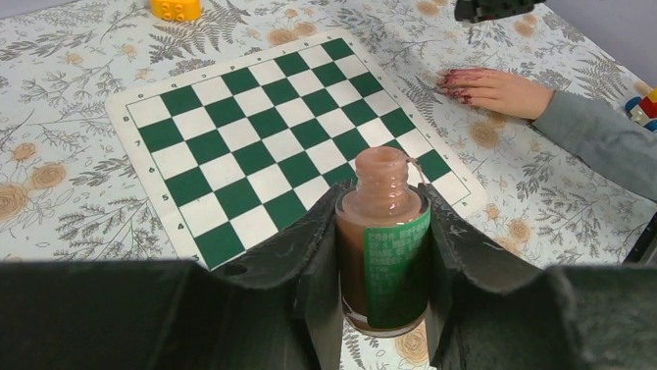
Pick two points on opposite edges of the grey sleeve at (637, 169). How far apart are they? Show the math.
True span ≈ 8.7 cm
Opposite edges: (630, 190), (652, 133)
Apparent span = √((652 − 630)² + (190 − 133)²) = 61 px
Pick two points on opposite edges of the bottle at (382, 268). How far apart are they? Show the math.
True span ≈ 5.0 cm
Opposite edges: (382, 147), (382, 337)
Apparent span = 337 − 147 = 190 px
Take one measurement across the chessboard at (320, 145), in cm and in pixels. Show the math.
True span ≈ 33.4 cm
Opposite edges: (148, 195), (421, 116)
Apparent span = √((421 − 148)² + (195 − 116)²) = 284 px
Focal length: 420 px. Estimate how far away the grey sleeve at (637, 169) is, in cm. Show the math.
Distance = focal length × true span / apparent span = 420 × 8.7 / 61 = 59.9 cm
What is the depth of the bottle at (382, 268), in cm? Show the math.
Distance = focal length × true span / apparent span = 420 × 5.0 / 190 = 11.1 cm
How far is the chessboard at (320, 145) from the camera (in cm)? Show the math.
Distance = focal length × true span / apparent span = 420 × 33.4 / 284 = 49.4 cm
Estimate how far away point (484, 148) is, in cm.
57.2
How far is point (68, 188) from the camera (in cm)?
40.9
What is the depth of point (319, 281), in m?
0.084
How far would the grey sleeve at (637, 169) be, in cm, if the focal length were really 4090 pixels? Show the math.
Distance = focal length × true span / apparent span = 4090 × 8.7 / 61 = 583.3 cm
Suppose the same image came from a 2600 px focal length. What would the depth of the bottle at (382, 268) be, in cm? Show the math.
Distance = focal length × true span / apparent span = 2600 × 5.0 / 190 = 68.4 cm
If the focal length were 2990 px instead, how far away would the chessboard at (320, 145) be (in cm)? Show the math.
Distance = focal length × true span / apparent span = 2990 × 33.4 / 284 = 351.6 cm
